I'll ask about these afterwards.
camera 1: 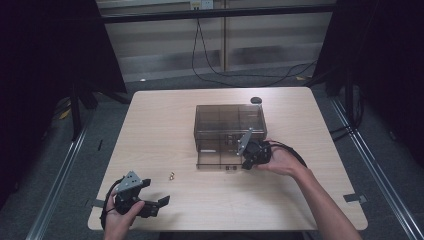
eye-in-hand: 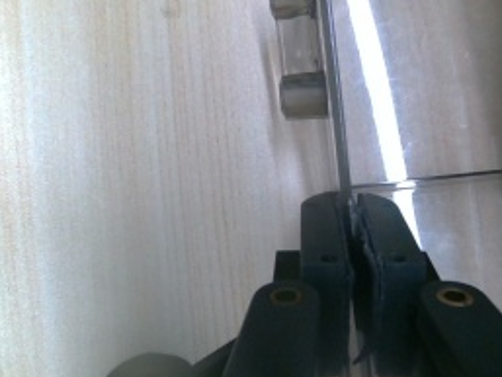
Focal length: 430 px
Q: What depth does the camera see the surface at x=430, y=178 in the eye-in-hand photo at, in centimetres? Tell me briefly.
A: Roughly 11.1 cm.
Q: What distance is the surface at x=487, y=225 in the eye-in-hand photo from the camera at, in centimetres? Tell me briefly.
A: Around 10.9 cm.
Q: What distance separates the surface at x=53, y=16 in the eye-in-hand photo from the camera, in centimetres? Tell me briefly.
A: 12.5 cm, roughly.
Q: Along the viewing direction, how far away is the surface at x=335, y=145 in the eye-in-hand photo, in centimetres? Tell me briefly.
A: Somewhere near 11.5 cm.
